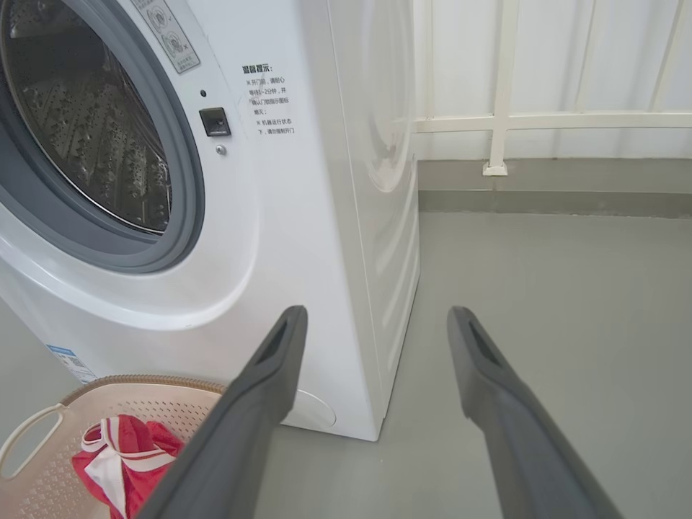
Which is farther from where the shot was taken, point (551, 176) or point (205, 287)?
point (551, 176)

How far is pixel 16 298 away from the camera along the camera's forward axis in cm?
52.3

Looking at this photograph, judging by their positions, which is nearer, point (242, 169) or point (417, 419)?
point (242, 169)

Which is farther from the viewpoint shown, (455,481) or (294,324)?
(455,481)

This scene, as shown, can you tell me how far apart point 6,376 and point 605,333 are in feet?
3.844

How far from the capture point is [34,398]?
677mm

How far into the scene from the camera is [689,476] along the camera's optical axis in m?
0.387

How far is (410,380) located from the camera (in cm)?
57.0

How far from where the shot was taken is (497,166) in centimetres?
97.6

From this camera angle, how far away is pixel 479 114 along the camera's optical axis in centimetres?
96.1

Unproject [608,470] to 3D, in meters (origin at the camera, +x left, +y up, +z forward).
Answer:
(-0.326, -0.264, 0.414)

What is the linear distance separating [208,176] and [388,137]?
0.207m

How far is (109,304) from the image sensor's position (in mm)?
483

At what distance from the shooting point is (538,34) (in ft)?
2.767

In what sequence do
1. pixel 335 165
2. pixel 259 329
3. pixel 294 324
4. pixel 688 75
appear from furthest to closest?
pixel 688 75, pixel 259 329, pixel 335 165, pixel 294 324

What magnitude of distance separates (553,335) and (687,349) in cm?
20.0

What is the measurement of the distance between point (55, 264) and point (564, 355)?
0.760 meters

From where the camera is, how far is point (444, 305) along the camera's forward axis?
697mm

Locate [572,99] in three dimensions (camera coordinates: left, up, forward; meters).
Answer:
(-0.604, 0.428, 0.897)

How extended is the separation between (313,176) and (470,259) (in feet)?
2.073

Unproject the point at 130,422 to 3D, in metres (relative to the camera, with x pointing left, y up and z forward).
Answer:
(0.243, -0.185, 0.405)

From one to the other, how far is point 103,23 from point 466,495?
589 mm

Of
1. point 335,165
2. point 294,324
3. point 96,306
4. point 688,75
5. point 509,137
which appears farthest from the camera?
point 509,137
